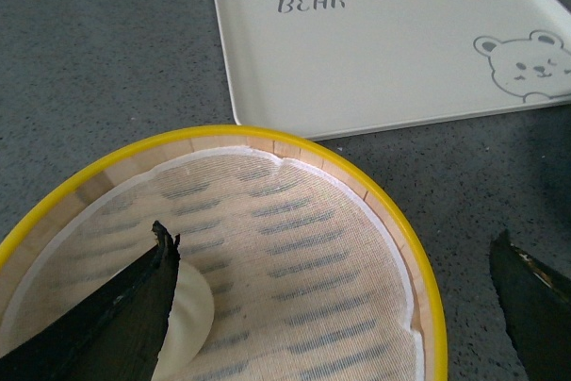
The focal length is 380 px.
Question: To grab the tray at (x=344, y=45), do I steer left or right? Reply in plain English.
Answer: Right, no doubt.

Question: Is the gripper lined up with the yellow-rimmed wooden steamer basket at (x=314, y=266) to within 4 cm? True or false?
Answer: false

Question: Forward distance along the gripper's axis, fingertips to the tray at (x=344, y=45)? Reply in plain English.
Answer: 32.2 cm.

Question: Determine the axial distance between the fingertips and the yellow-rimmed wooden steamer basket. Reply in plain English.
Answer: Around 8.7 cm forward.

